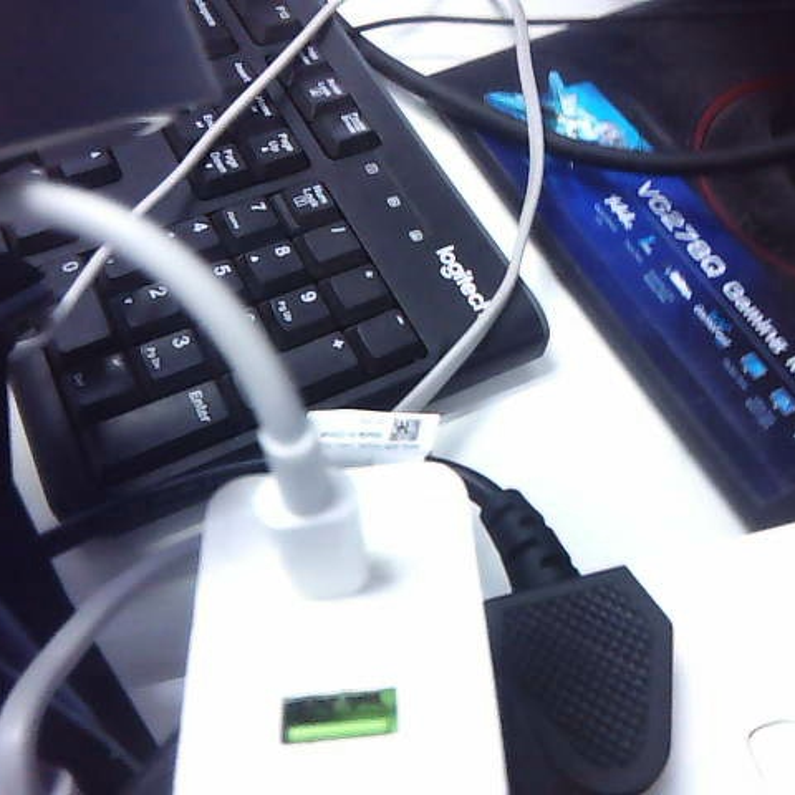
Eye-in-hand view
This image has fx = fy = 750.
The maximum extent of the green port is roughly 1.3 cm.
